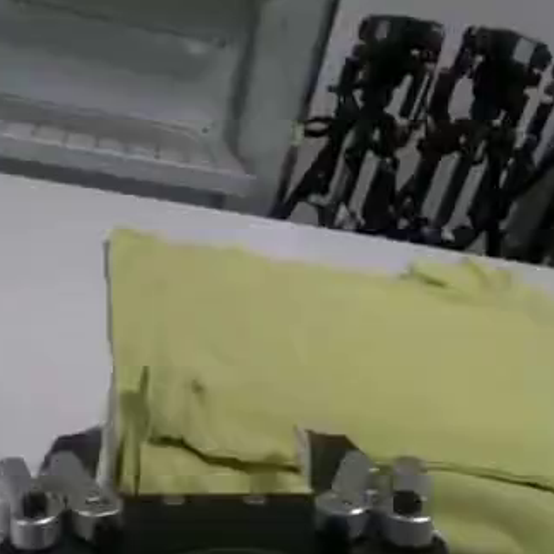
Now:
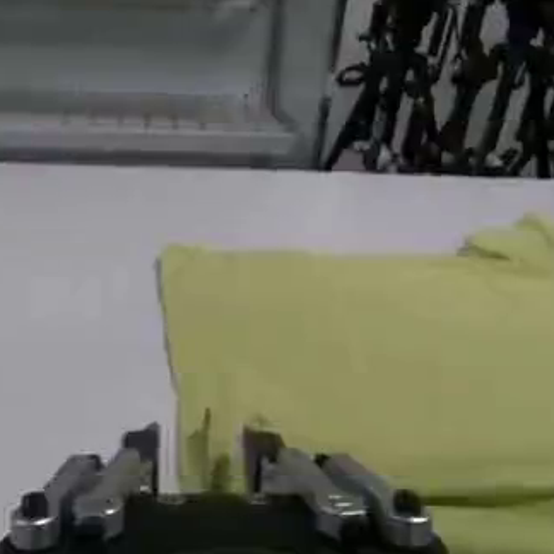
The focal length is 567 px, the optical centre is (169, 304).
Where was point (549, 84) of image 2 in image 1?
[504, 166]
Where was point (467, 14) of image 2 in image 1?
[438, 83]
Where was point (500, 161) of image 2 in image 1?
[452, 235]
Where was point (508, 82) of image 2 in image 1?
[469, 158]
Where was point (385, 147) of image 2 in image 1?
[344, 204]
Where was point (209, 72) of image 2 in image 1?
[170, 100]
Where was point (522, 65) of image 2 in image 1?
[482, 143]
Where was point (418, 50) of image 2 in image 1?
[387, 110]
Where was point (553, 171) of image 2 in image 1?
[501, 251]
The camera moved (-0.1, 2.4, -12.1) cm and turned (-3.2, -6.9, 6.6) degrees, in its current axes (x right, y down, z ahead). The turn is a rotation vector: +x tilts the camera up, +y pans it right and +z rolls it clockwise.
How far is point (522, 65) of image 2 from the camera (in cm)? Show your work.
Match in image 1: (482, 143)
Lens distortion: small
Without the rotation = (482, 143) rotated by (3.2, 6.9, -6.6) degrees = (560, 51)
Disparity in x = 560 − 522 = 38 px
Pixels from centre = 560 − 169 = 391 px
Depth = (focal length × move right − pixels from centre × move ahead) / disparity = (567 × (-0.1) − 391 × (-12.1)) / 38 = (-56.7 − (-4731.1)) / 38 = 4674.4 / 38 = 123.0 cm
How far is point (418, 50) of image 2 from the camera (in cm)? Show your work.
Match in image 1: (387, 110)
Lens distortion: small
Without the rotation = (387, 110) rotated by (3.2, 6.9, -6.6) degrees = (447, 32)
Disparity in x = 447 − 418 = 29 px
Pixels from centre = 447 − 169 = 278 px
Depth = (focal length × move right − pixels from centre × move ahead) / disparity = (567 × (-0.1) − 278 × (-12.1)) / 29 = (-56.7 − (-3363.8)) / 29 = 3307.1 / 29 = 114.0 cm
